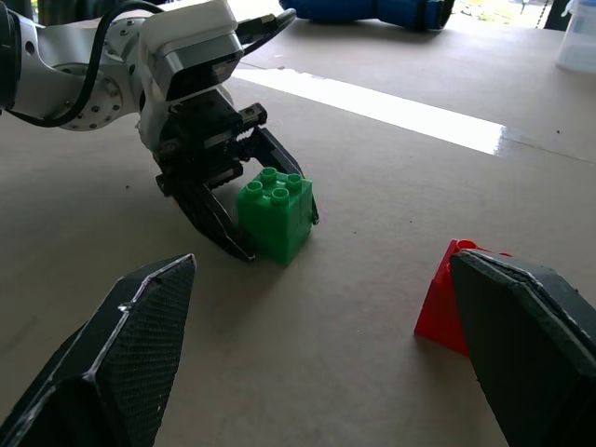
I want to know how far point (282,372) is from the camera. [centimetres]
16.0 cm
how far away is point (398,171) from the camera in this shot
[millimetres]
274 mm
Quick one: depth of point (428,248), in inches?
8.4 in
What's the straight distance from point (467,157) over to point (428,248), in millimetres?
113 mm
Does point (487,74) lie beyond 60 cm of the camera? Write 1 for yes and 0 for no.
0
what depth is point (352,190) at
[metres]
0.259 m
